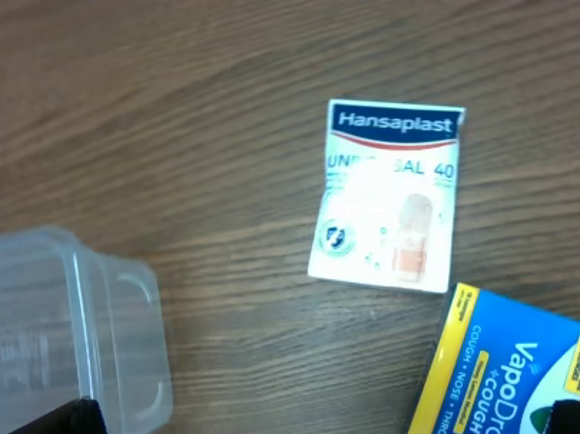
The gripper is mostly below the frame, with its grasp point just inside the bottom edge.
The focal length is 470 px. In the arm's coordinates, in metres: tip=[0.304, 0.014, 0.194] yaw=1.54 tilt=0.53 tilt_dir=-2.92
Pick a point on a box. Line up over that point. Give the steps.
Box: at (514, 357)
Spot straight below the gripper: (366, 338)
Offset right in the image ≈ 0.082 m
Offset up in the image ≈ -0.006 m
Image right, in the arm's axes = (cos(yaw), sin(yaw)) = (cos(1.54), sin(1.54)) = (0.031, 1.000)
Image up, in the arm's axes = (-sin(yaw), cos(yaw)) = (-1.000, 0.031)
Move = offset right × image right + offset up × image up = 0.082 × (0.031, 1.000) + (-0.006) × (-1.000, 0.031) = (0.009, 0.082) m
Target = tip + move = (0.304, 0.014) + (0.009, 0.082) = (0.313, 0.096) m
Length of the move = √(0.009² + 0.082²) = 0.082 m
Lined up before moving (within 0.02 m)? 0.082 ≥ 0.02, so no
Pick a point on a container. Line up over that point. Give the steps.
Container: at (15, 321)
Spot straight below the gripper: (366, 338)
Offset right in the image ≈ -0.255 m
Offset up in the image ≈ 0.007 m
Image right, in the arm's axes = (cos(yaw), sin(yaw)) = (cos(1.54), sin(1.54)) = (0.031, 1.000)
Image up, in the arm's axes = (-sin(yaw), cos(yaw)) = (-1.000, 0.031)
Move = offset right × image right + offset up × image up = -0.255 × (0.031, 1.000) + 0.007 × (-1.000, 0.031) = (-0.015, -0.255) m
Target = tip + move = (0.304, 0.014) + (-0.015, -0.255) = (0.289, -0.241) m
Length of the move = √((-0.015)² + (-0.255)²) = 0.255 m
Lined up before moving (within 0.02 m)? 0.255 ≥ 0.02, so no
